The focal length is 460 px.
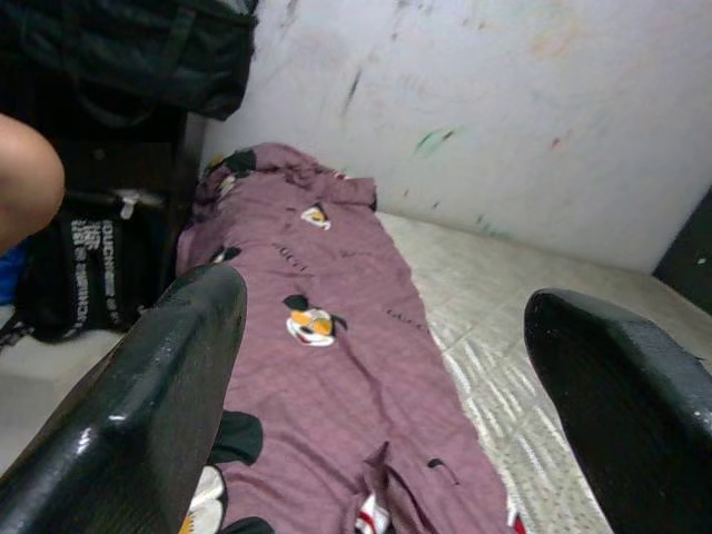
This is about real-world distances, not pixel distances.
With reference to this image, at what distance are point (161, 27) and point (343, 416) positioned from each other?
2.596 feet

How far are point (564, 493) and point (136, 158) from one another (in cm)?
104.5

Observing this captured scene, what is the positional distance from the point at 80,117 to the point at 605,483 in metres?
1.109

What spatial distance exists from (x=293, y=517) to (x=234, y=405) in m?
0.177

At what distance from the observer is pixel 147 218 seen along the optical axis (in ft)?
3.654

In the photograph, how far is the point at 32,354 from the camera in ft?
3.548

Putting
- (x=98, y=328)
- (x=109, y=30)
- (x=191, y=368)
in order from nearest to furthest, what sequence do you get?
(x=191, y=368) < (x=109, y=30) < (x=98, y=328)

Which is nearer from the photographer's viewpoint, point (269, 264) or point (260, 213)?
point (269, 264)

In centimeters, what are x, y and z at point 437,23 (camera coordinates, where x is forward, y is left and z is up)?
(132.6, -23.8, 71.2)

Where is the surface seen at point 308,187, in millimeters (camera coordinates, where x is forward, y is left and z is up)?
(1349, 146, 232)

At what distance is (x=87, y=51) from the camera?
0.852 meters

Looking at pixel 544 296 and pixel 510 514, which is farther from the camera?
pixel 510 514

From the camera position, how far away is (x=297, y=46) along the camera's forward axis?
1.292m

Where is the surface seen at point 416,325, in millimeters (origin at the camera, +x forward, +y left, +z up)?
(933, -122, -124)

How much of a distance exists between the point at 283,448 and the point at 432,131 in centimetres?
118.3

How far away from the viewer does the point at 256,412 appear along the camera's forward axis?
0.602 metres

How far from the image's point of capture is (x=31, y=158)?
0.572 meters

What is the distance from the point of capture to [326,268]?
1.009m

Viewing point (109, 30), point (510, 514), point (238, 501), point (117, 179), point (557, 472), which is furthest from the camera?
point (117, 179)

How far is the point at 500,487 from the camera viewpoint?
0.595 meters

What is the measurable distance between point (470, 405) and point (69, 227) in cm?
96.6

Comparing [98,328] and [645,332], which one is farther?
[98,328]

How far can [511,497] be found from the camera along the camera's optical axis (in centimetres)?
59.2
